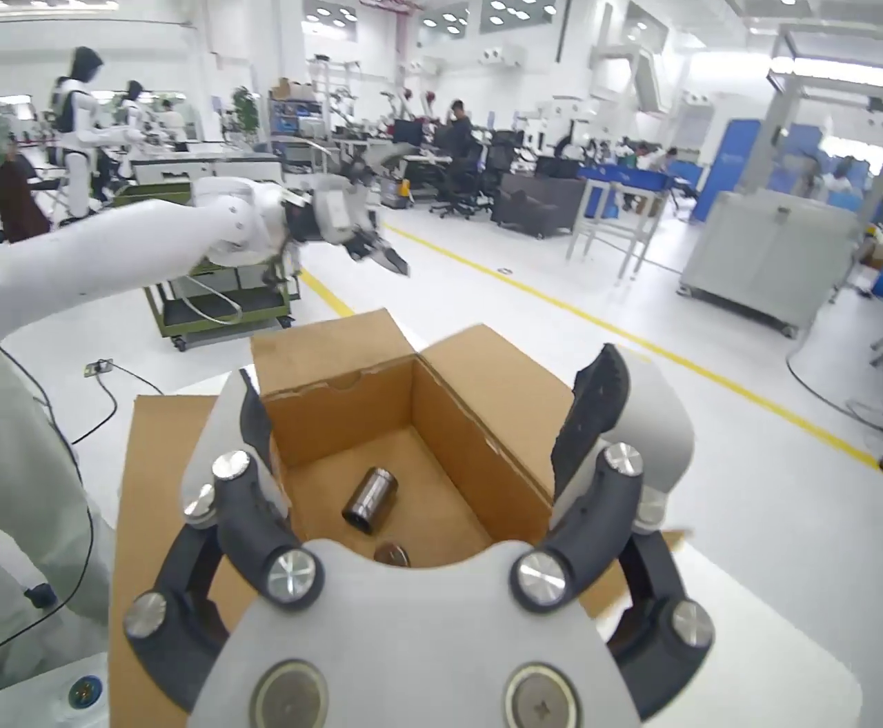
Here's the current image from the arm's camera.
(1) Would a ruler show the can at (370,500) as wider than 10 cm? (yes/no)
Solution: no
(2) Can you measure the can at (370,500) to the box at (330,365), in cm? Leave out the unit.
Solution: 18.8
